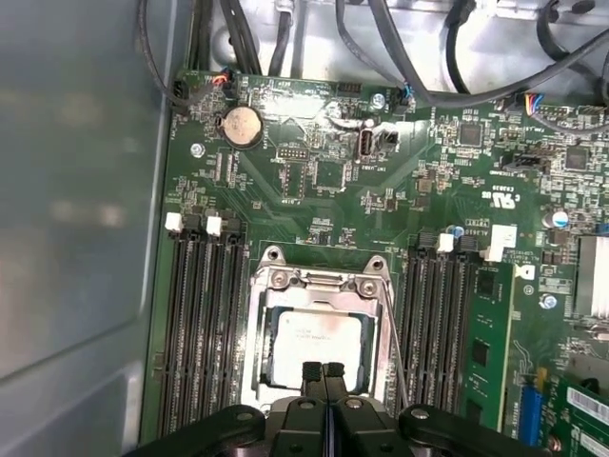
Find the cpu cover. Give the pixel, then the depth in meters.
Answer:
(319, 282), 0.196 meters

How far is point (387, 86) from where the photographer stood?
0.669 feet

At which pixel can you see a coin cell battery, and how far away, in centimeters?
(240, 125), 19.9 centimeters

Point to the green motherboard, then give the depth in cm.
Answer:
(324, 182), 20.3 cm

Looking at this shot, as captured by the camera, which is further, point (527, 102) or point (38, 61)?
point (527, 102)

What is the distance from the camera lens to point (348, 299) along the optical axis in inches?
7.67

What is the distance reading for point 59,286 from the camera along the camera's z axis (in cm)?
12.9

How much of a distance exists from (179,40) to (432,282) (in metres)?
0.19

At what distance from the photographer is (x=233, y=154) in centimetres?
20.4

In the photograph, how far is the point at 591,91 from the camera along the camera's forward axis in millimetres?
209

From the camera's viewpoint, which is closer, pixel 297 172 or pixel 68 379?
pixel 68 379

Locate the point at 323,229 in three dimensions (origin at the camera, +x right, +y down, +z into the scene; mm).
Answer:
(11, -2, 203)

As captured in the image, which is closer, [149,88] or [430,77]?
[149,88]

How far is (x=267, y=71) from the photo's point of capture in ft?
0.72

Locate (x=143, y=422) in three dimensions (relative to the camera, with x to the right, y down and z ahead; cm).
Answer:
(-8.5, 10.2, 20.1)

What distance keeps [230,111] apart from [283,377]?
14.1 centimetres

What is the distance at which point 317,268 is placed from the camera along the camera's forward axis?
0.657 ft

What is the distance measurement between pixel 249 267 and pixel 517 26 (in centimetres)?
20.8

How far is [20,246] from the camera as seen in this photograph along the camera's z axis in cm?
10.9

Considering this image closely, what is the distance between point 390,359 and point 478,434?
0.10m
